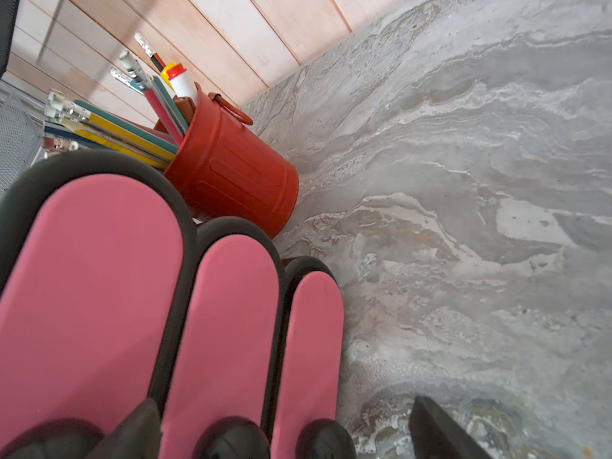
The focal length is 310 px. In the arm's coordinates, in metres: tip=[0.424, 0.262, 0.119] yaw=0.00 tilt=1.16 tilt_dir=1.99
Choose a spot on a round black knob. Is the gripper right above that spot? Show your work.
Round black knob: at (231, 454)
Going straight down, the gripper lands at: (426, 425)
Error right in the picture ≈ -0.032 m
Error up in the picture ≈ -0.011 m
Picture right, in the arm's axes = (cos(yaw), sin(yaw)) = (cos(0.00), sin(0.00)) = (1.000, 0.000)
Picture up, in the arm's axes = (-sin(yaw), cos(yaw)) = (0.000, 1.000)
Move = error right × picture right + error up × picture up = -0.032 × (1.000, 0.000) + (-0.011) × (0.000, 1.000) = (-0.032, -0.011) m
Target = tip + move = (0.424, 0.262) + (-0.032, -0.011) = (0.392, 0.251) m
Length of the move = √((-0.032)² + (-0.011)²) = 0.034 m
Lined up (within 0.02 m)? 0.034 ≥ 0.02, so no
